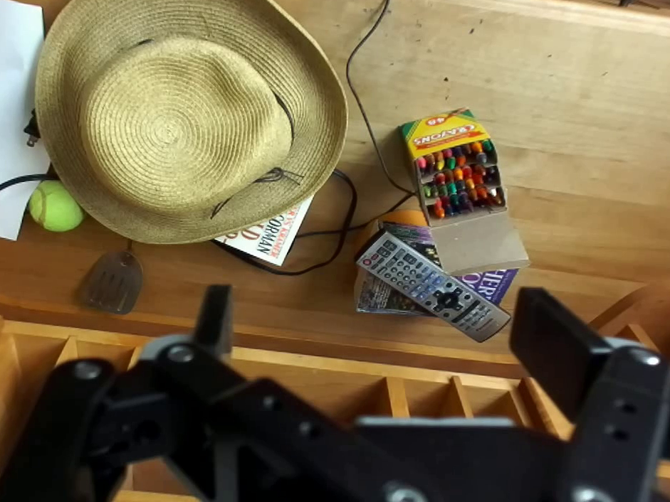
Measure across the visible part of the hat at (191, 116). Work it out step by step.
Physical size: about 32.6 cm
Edge pixels: (37, 116), (347, 116)
Apparent size = 347 - 37 = 310 px
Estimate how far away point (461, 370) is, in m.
0.758
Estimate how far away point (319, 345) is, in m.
0.759
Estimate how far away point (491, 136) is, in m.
0.579
